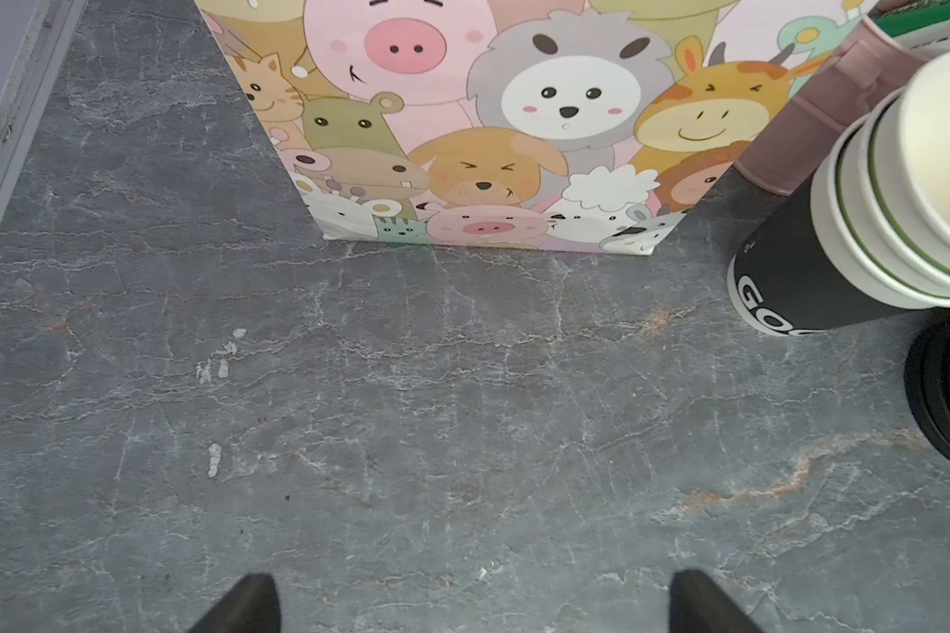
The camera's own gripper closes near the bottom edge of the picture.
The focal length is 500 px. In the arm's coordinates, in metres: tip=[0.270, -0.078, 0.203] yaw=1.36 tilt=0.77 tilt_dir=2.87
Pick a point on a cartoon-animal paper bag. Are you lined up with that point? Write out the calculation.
Cartoon-animal paper bag: at (512, 56)
Where the gripper would land if lowered straight down: (441, 529)
Offset right in the image ≈ 0.021 m
Offset up in the image ≈ 0.152 m
Image right, in the arm's axes = (cos(yaw), sin(yaw)) = (cos(1.36), sin(1.36)) = (0.209, 0.978)
Image up, in the arm's axes = (-sin(yaw), cos(yaw)) = (-0.978, 0.209)
Move = offset right × image right + offset up × image up = 0.021 × (0.209, 0.978) + 0.152 × (-0.978, 0.209) = (-0.144, 0.052) m
New position = tip + move = (0.270, -0.078) + (-0.144, 0.052) = (0.126, -0.026) m
Length of the move = √((-0.144)² + 0.052²) = 0.153 m
Lined up (within 0.02 m)? 0.153 ≥ 0.02, so no
